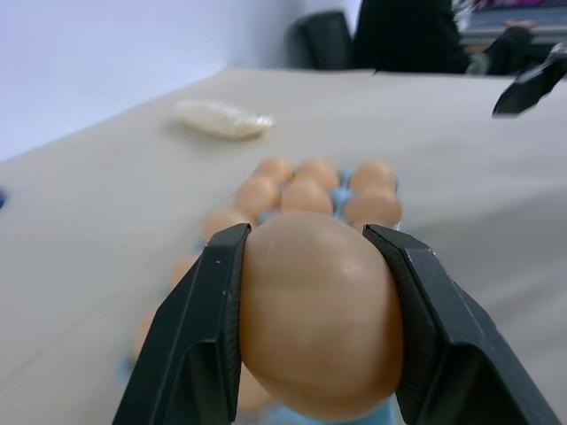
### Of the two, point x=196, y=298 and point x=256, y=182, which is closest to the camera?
Point x=196, y=298

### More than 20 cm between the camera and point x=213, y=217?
Yes

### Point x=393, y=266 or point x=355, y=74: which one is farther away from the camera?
Point x=355, y=74

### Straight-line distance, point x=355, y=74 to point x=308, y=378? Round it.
85 cm

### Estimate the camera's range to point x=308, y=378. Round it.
7 cm

